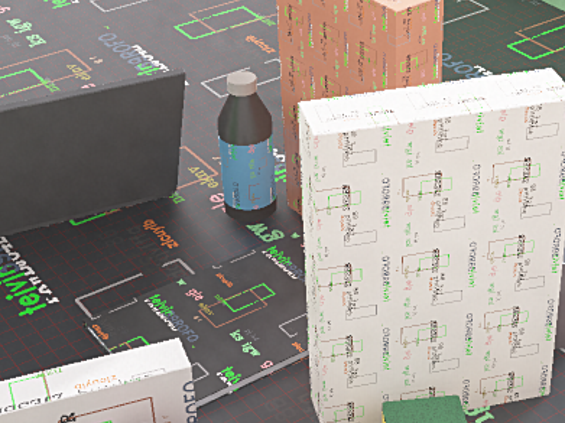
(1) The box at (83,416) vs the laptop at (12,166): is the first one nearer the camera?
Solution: yes
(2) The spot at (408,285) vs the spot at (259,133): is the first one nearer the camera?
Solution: yes
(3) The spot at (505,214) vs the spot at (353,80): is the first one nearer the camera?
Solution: yes
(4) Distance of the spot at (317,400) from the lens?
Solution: 1.047 m
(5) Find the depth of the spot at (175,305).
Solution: 1.185 m
